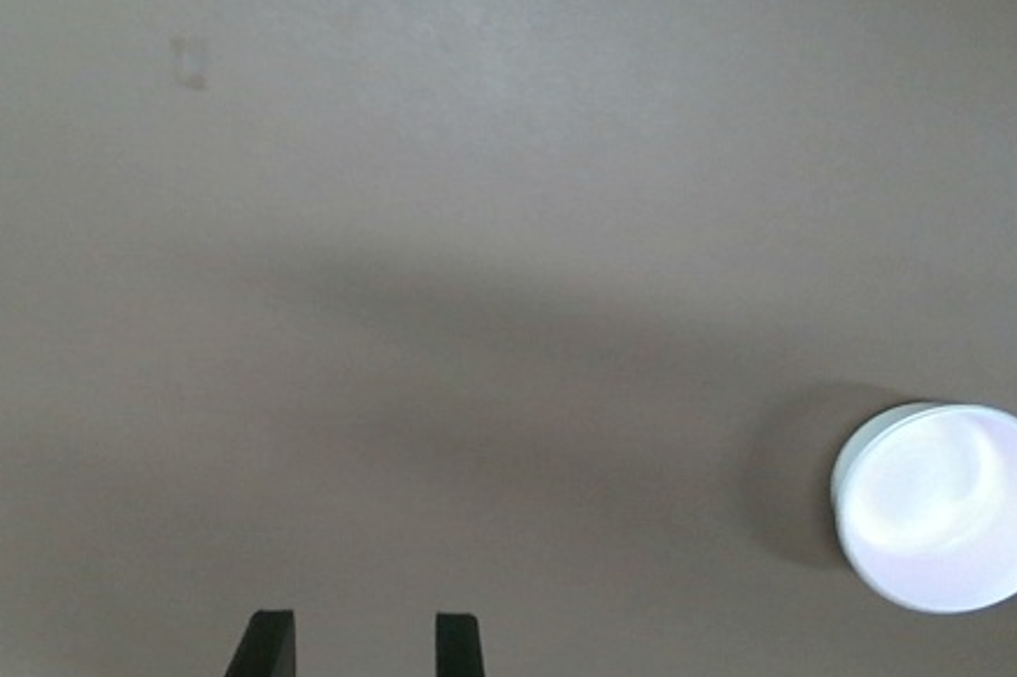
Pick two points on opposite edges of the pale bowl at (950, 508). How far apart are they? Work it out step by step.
Physical size: about 11.8 cm
Edges: (953, 405), (953, 613)
Apparent size = 613 - 405 = 208 px
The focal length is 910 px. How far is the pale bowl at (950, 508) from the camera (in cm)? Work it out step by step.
Depth = focal length * physical size / apparent size = 910 * 11.8 / 208 = 51.6 cm
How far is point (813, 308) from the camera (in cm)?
52.5
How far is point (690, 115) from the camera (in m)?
0.510
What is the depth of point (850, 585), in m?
0.556
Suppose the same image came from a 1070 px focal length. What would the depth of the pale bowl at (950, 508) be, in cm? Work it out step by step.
Depth = focal length * physical size / apparent size = 1070 * 11.8 / 208 = 60.7 cm
